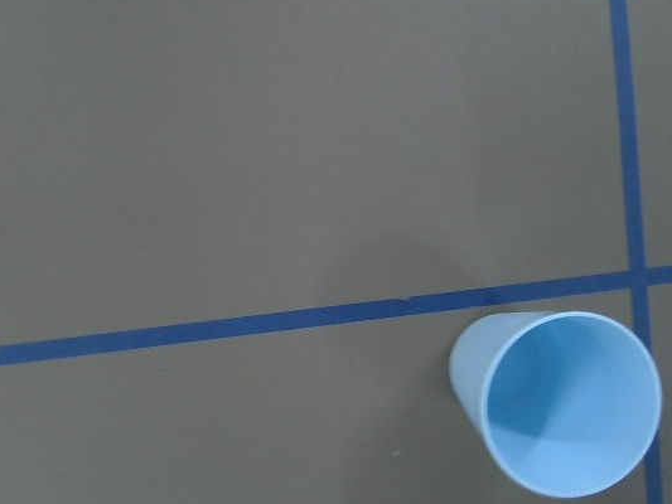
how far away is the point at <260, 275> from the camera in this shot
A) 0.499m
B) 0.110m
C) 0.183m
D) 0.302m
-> D
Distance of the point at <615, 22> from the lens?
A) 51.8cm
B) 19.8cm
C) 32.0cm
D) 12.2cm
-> C
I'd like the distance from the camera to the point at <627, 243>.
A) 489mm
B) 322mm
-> B
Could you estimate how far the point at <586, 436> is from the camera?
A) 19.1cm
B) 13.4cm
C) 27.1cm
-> C
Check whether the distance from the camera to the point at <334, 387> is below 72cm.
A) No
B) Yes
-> B
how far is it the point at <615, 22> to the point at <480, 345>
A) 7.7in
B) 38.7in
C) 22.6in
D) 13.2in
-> A
